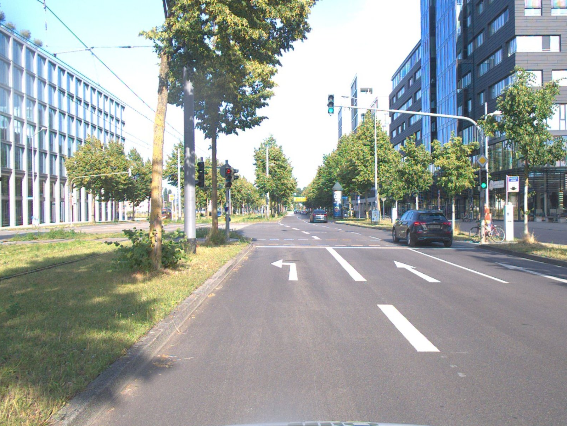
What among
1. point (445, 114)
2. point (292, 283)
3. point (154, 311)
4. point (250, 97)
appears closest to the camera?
point (154, 311)

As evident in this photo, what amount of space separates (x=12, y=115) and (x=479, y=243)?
72.1m

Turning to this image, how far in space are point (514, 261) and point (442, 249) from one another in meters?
5.20

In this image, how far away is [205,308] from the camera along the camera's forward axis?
862 cm

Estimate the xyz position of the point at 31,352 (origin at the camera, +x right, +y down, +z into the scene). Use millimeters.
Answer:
(-2388, 1258, 5522)

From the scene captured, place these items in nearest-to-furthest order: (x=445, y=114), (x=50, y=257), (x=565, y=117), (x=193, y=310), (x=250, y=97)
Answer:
1. (x=193, y=310)
2. (x=50, y=257)
3. (x=250, y=97)
4. (x=445, y=114)
5. (x=565, y=117)

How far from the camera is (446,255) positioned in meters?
18.5

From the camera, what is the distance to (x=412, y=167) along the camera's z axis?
129 feet

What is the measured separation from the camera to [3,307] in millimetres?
7774

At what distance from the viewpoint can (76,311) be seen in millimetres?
7706

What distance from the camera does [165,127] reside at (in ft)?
40.8

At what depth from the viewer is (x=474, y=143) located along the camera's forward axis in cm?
3114

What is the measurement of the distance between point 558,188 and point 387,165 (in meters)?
18.8

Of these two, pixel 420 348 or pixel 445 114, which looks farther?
pixel 445 114

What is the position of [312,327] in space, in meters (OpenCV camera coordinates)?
(0.37, 1.40, 7.33)

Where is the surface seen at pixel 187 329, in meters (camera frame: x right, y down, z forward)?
(-1.19, 1.37, 7.16)

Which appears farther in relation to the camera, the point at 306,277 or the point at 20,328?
the point at 306,277

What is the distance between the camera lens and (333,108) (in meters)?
25.4

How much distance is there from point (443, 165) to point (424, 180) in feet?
30.2

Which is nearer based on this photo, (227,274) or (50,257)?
(227,274)

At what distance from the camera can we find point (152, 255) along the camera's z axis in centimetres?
1197

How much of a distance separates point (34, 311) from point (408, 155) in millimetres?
34795

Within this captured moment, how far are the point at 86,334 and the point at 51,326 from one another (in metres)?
0.58
